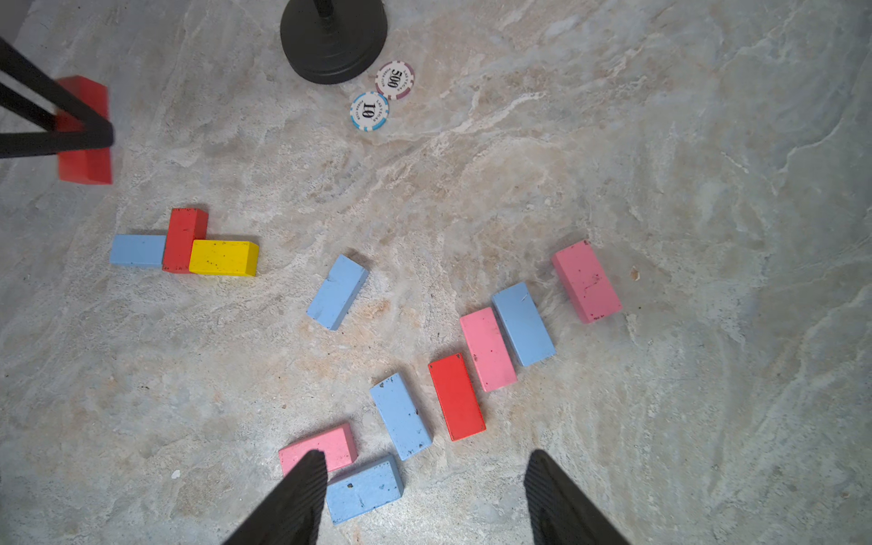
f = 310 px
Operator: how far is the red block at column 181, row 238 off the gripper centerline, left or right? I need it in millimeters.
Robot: left 242
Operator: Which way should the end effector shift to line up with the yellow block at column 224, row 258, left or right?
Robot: left
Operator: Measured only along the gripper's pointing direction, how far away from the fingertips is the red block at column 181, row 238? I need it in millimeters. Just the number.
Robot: 227
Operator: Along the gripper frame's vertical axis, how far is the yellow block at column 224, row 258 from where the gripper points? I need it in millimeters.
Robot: down 21
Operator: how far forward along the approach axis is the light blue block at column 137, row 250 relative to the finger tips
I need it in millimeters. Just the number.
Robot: 227
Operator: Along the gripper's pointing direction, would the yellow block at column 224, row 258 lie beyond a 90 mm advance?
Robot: Yes
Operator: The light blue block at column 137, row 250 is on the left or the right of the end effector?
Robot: left
